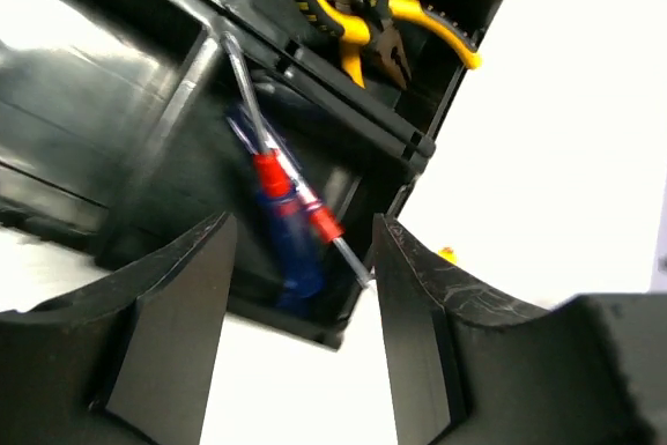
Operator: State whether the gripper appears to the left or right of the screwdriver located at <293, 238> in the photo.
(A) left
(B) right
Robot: (B)
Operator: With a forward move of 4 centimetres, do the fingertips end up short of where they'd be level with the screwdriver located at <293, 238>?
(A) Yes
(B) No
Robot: (A)
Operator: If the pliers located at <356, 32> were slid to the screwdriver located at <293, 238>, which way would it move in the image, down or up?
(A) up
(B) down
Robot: (B)
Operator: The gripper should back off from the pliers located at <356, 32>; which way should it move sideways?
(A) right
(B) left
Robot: (B)
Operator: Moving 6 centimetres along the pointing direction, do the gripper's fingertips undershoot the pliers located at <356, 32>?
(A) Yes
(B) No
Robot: (A)
